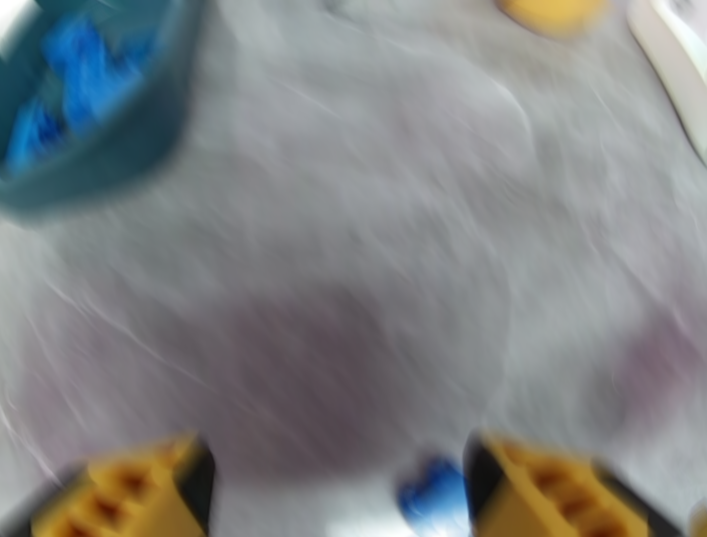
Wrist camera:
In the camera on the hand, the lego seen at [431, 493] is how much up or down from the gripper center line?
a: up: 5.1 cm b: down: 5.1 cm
b
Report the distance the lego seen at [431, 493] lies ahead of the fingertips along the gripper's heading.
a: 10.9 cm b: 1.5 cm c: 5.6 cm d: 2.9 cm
b
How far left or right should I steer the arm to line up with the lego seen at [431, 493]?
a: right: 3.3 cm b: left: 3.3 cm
a
